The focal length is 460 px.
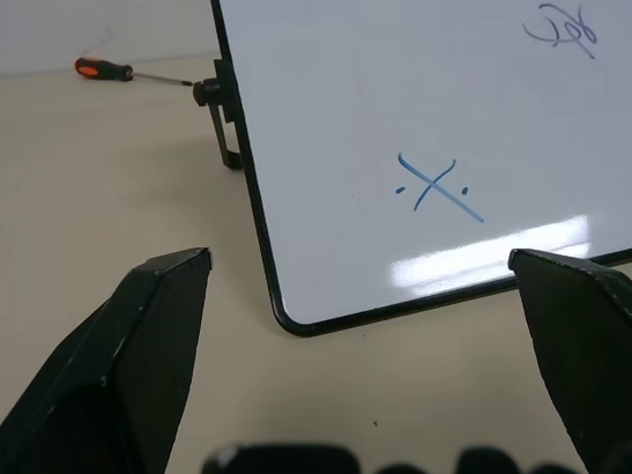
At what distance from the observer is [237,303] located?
0.728 ft

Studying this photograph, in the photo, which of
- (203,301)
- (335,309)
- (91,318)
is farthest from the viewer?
(335,309)

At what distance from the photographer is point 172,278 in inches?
3.16

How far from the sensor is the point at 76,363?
0.062m

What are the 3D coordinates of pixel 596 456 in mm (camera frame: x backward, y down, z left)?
(-74, 36, -46)

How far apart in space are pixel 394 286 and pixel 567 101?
0.148 metres

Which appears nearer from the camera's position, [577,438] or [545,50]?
[577,438]

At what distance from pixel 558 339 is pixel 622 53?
0.833 ft

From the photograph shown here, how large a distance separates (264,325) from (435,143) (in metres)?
0.123

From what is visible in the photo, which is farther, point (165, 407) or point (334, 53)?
point (334, 53)

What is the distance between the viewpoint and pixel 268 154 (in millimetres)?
220

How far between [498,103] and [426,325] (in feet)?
0.417

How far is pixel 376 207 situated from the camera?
0.216m

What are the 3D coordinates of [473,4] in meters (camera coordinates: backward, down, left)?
(-0.260, -0.137, -0.092)

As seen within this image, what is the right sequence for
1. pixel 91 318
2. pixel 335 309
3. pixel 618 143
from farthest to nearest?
1. pixel 618 143
2. pixel 335 309
3. pixel 91 318

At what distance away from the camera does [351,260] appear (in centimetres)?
20.7

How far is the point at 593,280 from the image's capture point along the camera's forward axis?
0.245 ft

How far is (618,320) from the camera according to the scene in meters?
0.069

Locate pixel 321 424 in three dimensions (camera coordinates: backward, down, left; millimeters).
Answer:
(-166, 68, -2)

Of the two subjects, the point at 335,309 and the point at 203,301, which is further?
the point at 335,309

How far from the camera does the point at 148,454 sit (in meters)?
0.070

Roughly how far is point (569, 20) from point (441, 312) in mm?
197

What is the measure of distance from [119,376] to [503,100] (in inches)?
9.41
